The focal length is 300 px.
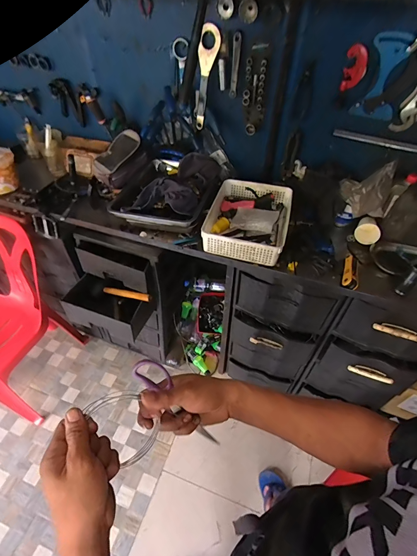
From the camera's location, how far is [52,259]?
122.8 cm

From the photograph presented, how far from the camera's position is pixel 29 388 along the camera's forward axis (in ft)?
4.802

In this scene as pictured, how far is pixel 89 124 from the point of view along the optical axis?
118.8cm

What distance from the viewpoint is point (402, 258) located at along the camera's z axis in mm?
929

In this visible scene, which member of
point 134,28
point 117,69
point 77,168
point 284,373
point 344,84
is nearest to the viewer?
point 344,84

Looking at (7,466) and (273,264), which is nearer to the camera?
(273,264)

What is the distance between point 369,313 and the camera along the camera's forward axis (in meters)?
0.878

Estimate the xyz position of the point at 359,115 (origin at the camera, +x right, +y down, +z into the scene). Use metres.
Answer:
(0.447, -0.483, 0.881)

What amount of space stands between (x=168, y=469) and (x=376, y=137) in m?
1.439

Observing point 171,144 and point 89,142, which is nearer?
point 171,144

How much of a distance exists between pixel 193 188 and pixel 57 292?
0.868m

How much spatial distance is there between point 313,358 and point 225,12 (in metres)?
1.148

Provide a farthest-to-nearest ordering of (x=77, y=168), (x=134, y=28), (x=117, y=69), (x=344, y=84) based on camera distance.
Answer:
(x=77, y=168)
(x=117, y=69)
(x=134, y=28)
(x=344, y=84)

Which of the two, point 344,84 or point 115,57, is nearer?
point 344,84

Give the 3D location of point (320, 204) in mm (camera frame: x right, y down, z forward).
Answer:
(390, -256, 1030)

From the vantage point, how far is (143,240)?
37.85 inches

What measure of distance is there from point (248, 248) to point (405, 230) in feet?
1.601

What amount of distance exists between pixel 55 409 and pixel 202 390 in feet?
4.309

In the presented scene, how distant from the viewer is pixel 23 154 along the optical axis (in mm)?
1264

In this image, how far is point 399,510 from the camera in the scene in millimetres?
222

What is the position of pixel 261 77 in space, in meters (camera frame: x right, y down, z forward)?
(0.157, -0.595, 0.882)

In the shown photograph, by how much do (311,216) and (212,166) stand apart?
0.406 meters

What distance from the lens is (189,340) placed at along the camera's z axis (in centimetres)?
156.9
